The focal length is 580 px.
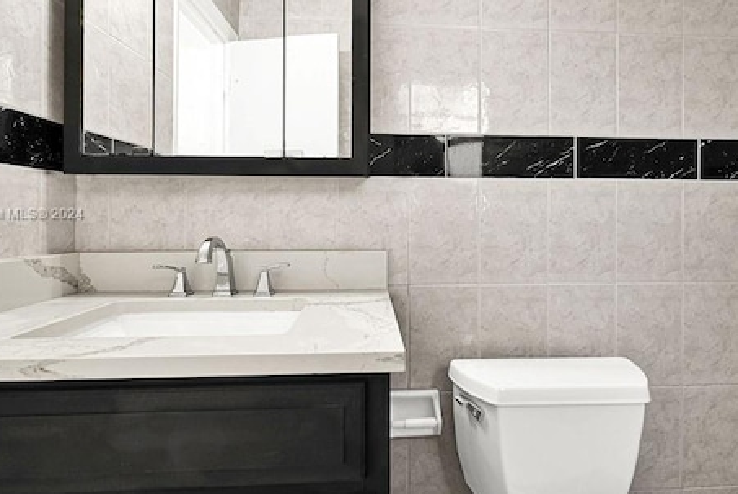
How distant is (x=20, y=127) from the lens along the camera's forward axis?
133 centimetres

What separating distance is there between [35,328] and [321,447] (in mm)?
563

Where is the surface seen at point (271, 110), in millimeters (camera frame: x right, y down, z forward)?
(-253, -357, 1504)

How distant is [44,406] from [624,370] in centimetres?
122

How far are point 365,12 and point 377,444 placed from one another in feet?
3.52

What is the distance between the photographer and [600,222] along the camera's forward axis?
5.32 feet

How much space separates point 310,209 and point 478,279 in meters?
0.51

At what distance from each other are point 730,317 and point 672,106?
0.63 m

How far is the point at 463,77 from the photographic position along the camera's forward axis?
158 centimetres

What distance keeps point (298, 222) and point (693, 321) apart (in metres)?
1.16

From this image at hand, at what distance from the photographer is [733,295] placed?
1.65m

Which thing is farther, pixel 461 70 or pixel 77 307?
pixel 461 70

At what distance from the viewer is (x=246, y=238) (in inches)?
62.8

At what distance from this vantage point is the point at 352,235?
1606mm

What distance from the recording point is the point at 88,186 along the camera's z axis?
61.9 inches

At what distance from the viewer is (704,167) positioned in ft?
5.33

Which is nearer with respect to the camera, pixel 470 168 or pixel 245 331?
pixel 245 331

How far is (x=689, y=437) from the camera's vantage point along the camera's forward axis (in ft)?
5.45

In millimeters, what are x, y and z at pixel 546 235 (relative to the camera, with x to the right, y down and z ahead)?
(501, -34, 1619)

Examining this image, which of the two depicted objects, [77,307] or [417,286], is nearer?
[77,307]

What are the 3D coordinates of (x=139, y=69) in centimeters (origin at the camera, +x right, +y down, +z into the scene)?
(-59, -46, 151)
